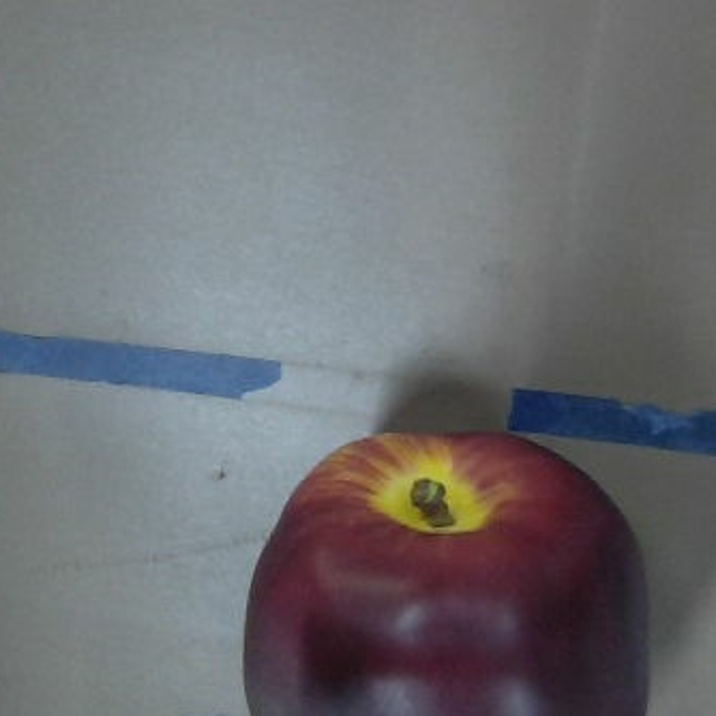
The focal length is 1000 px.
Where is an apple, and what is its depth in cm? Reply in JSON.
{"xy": [444, 639], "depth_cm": 15.7}
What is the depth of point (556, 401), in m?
0.21
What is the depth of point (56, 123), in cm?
21.0
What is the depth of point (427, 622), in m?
0.16
